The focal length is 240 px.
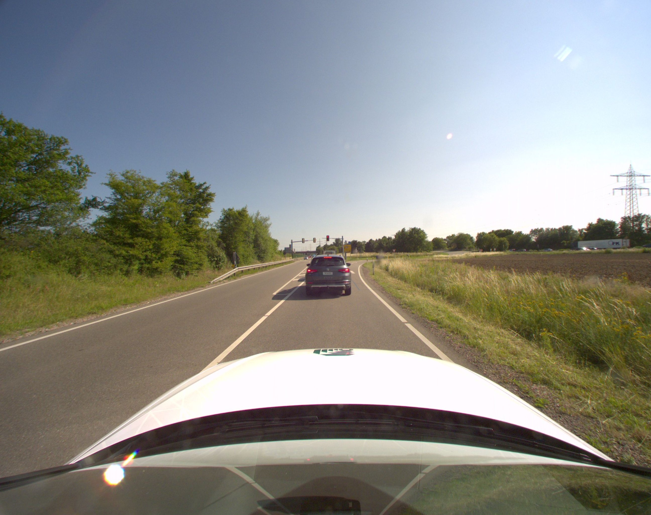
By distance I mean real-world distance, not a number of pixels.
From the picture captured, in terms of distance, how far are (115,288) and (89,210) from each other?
20.5 ft

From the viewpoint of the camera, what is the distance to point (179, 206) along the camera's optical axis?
54.6 feet

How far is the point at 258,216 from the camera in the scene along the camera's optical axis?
40.5 meters

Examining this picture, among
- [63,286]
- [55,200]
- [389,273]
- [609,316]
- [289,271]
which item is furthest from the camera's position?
[289,271]

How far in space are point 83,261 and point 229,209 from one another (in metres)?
17.2

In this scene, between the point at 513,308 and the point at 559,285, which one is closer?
the point at 513,308

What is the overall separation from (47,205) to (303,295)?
12.4m

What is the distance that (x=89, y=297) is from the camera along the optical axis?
27.4ft

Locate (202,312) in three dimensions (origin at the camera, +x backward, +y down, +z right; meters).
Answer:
(-6.96, 1.58, -3.66)

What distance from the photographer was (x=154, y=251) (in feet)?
46.1

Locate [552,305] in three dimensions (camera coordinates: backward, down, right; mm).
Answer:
(-5218, 1054, 4756)

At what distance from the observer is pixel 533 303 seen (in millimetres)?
5364

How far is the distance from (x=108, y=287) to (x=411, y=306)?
12.3 m

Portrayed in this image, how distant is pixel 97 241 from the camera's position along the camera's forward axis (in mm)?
12992

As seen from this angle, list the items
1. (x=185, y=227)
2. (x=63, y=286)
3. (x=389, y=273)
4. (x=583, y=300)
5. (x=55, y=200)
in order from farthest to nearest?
(x=389, y=273), (x=185, y=227), (x=55, y=200), (x=63, y=286), (x=583, y=300)

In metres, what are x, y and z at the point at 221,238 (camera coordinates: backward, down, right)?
(-27.81, -1.95, -12.40)

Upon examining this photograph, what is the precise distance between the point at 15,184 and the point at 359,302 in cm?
1625

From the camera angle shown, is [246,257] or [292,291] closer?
[292,291]

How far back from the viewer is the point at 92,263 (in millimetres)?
10658

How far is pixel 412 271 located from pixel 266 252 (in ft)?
98.9

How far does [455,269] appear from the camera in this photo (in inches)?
513

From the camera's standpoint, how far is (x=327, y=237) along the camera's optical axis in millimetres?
59656

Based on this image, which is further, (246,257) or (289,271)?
(246,257)
